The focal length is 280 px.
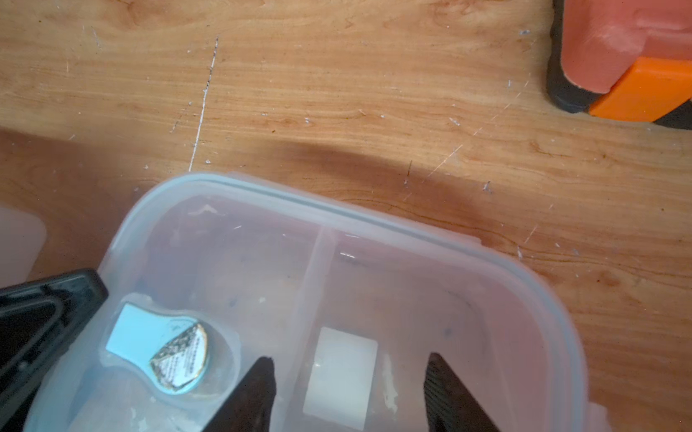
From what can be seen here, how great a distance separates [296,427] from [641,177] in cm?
25.0

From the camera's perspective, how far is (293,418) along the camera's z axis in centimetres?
16.6

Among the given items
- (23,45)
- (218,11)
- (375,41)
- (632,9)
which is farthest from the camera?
(23,45)

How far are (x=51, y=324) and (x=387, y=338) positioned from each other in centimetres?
15.6

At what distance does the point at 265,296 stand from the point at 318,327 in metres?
0.040

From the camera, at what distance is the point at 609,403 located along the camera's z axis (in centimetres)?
14.4

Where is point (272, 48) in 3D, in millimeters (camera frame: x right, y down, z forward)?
(-63, -136, 242)

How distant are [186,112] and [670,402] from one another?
14.05 inches

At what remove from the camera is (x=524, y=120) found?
0.621ft

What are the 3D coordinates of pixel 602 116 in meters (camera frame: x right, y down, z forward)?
(0.163, -0.059, 0.175)

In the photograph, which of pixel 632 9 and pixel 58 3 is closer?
pixel 632 9

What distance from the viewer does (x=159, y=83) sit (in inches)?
9.94

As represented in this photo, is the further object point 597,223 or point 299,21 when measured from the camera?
point 299,21

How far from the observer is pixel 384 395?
16.2 centimetres

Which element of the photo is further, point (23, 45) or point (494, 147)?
point (23, 45)

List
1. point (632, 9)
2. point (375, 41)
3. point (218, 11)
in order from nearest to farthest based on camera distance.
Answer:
1. point (632, 9)
2. point (375, 41)
3. point (218, 11)

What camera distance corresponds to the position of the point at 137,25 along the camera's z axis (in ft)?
0.911

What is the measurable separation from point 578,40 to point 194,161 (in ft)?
0.868

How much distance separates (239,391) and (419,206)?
5.62 inches

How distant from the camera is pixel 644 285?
155 mm

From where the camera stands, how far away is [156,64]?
259mm

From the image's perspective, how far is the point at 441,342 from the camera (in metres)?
0.165

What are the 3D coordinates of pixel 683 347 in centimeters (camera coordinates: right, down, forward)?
(17.6, 6.4, 14.5)
